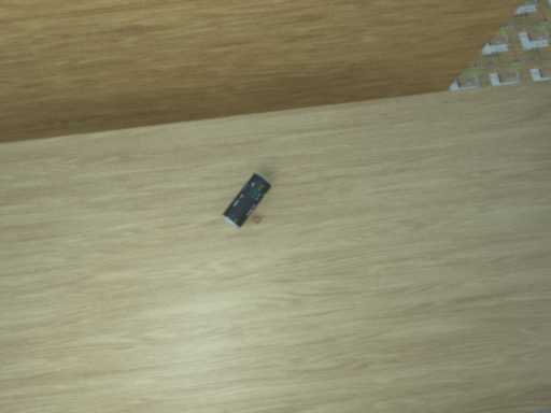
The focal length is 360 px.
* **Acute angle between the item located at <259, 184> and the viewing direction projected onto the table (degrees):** 36
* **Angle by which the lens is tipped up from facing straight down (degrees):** 13
